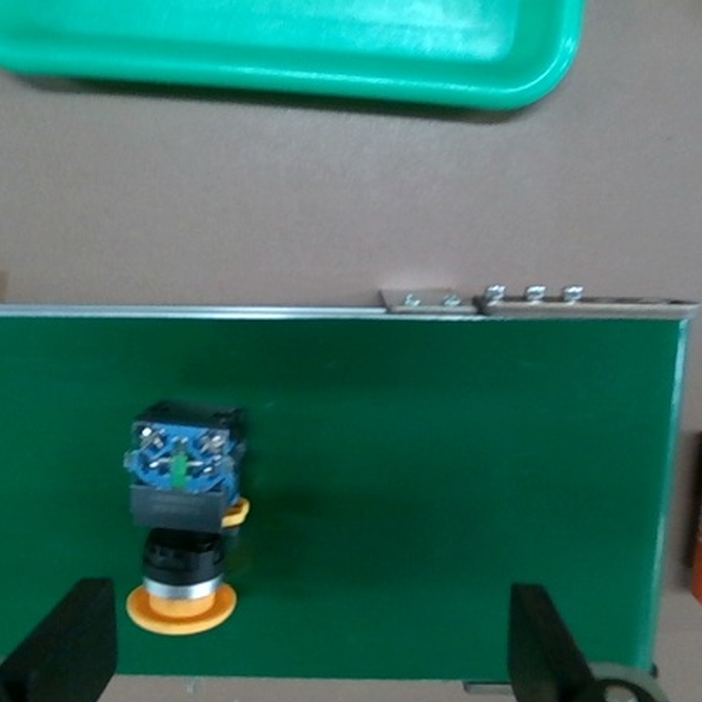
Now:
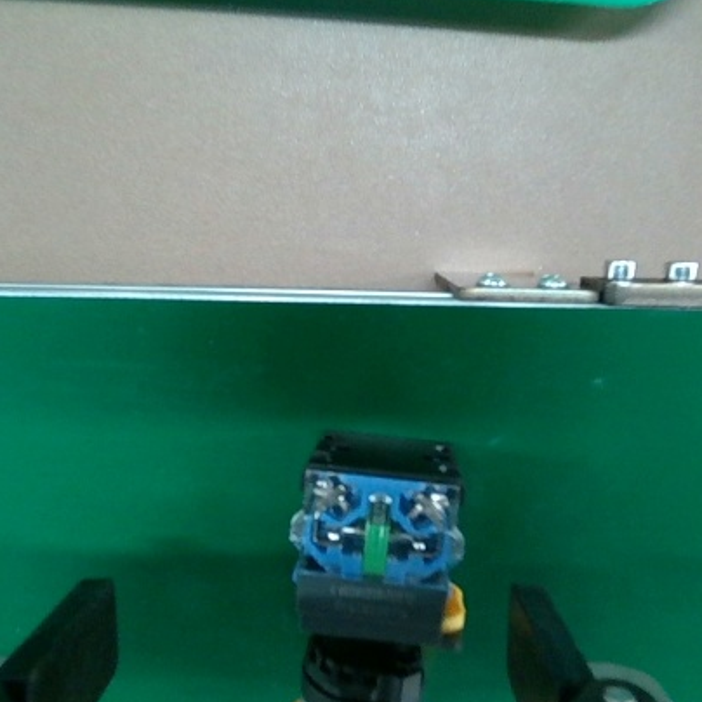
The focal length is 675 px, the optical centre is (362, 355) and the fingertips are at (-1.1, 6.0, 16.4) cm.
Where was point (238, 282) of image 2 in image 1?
[233, 299]
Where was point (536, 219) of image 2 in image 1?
[451, 250]
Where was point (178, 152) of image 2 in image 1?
[188, 203]
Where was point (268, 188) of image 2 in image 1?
[256, 229]
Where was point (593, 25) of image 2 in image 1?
[486, 114]
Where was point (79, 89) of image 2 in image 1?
[115, 158]
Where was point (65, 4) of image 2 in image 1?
[106, 97]
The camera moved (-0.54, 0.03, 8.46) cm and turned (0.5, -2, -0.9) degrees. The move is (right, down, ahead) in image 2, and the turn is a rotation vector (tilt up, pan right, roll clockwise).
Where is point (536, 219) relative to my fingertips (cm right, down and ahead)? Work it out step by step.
In image 1: (451, 250)
Lens distortion: small
Without the rotation = (451, 250) rotated by (-0.5, 2, 0.9) degrees = (477, 257)
Disparity in x = 477 - 536 = -59 px
Pixels from centre = 477 - 362 = 115 px
Depth = (focal length * move right - pixels from centre * move ahead) / disparity = (675 * (-0.54) - 115 * 8.46) / (-59) = (-364.5 - 972.9) / (-59) = -1337.4 / (-59) = 22.7 cm
Right of the camera = (x - centre x) * depth / focal length = (536 - 362) * 22.7 / 675 = 5.9 cm
Down from the camera = (y - centre y) * depth / focal length = (219 - 355) * 22.7 / 675 = -4.6 cm
Offset = (right, down, depth) - fingertips = (5.9, -4.6, 22.7) - (-1.1, 6.0, 16.4) = (7.0, -10.6, 6.3) cm
Between the fingers? no
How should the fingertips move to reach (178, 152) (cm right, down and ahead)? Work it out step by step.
In image 1: (188, 203)
Lens distortion: small
Without the rotation = (188, 203) rotated by (-0.5, 2, 0.9) degrees = (216, 208)
Disparity in y = 208 - 152 = 56 px
Pixels from centre = 208 - 355 = -147 px
Depth = (focal length * move down - pixels from centre * move ahead) / disparity = (675 * 0.03 - (-147) * 8.46) / 56 = (20.25 - (-1243.62)) / 56 = 1263.87 / 56 = 22.6 cm
Right of the camera = (x - centre x) * depth / focal length = (178 - 362) * 22.6 / 675 = -6.2 cm
Down from the camera = (y - centre y) * depth / focal length = (152 - 355) * 22.6 / 675 = -6.8 cm
Offset = (right, down, depth) - fingertips = (-6.2, -6.8, 22.6) - (-1.1, 6.0, 16.4) = (-5.1, -12.8, 6.2) cm
Between the fingers? no
